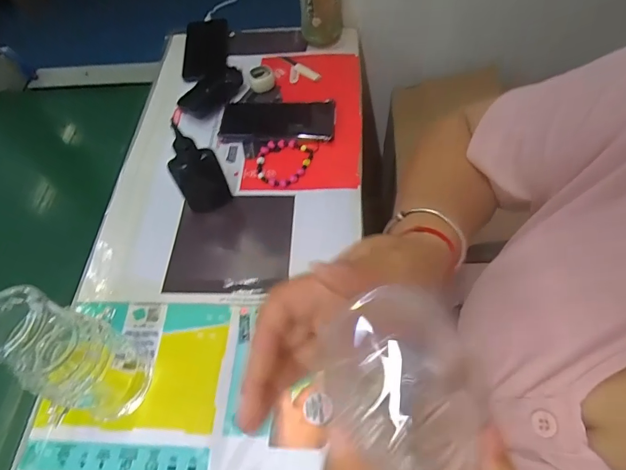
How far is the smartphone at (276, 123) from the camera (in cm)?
59.7
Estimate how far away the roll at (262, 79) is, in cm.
63.5
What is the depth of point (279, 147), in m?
0.550
